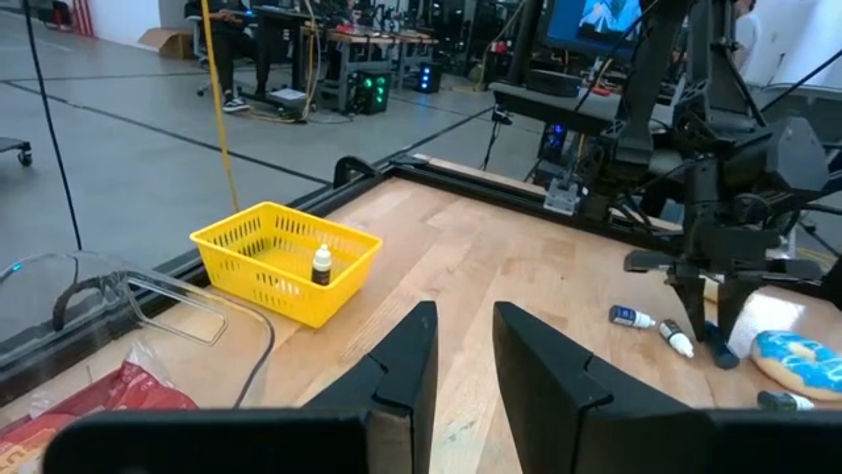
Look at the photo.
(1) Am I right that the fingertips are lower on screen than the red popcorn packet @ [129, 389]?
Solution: No.
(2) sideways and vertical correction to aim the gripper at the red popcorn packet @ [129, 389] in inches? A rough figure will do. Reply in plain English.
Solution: The offset is 8in left and 5in down.
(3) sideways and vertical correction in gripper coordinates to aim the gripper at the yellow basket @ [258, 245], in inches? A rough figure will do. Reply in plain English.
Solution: The gripper should go 8in left and 4in down.
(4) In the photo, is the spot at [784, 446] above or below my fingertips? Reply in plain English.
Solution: The spot at [784, 446] appears below the fingertips in the photo.
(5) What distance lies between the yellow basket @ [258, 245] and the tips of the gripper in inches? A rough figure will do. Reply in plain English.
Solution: Roughly 16in.
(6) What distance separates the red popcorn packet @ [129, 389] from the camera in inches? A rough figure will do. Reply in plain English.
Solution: 10in or so.
